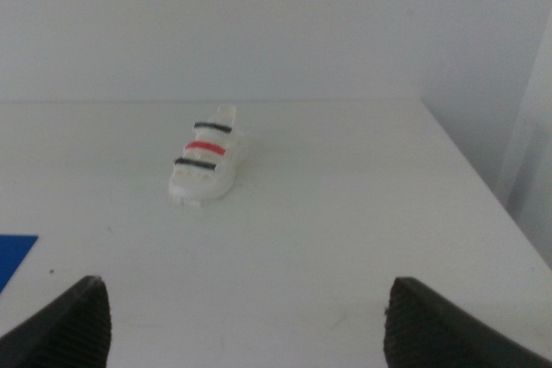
Question: If I'm looking through this camera, how far away is the shoe at (208, 167)? Roughly is fine. Don't use digits.
Answer: Forty-three centimetres

Question: gripper to the shoe at (208, 167): go left or go right?
Answer: Left

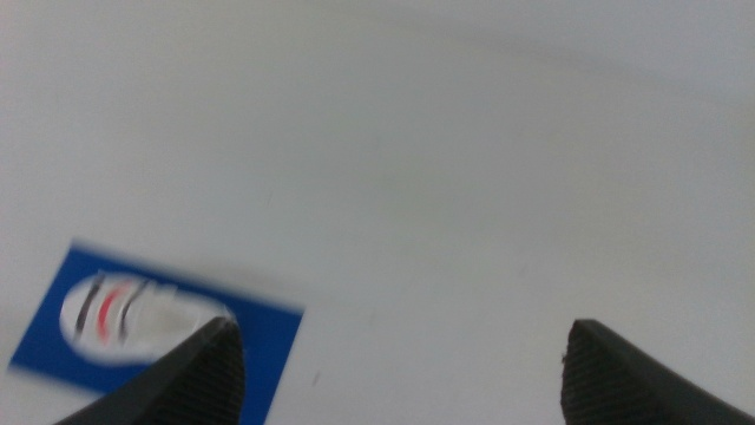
Question: If I'm looking through this camera, how far away is the shoe at (124, 313)? Roughly is fine. Don't use digits.
Answer: Thirty-nine centimetres

Question: gripper to the shoe at (124, 313): go left or go right?
Answer: Left

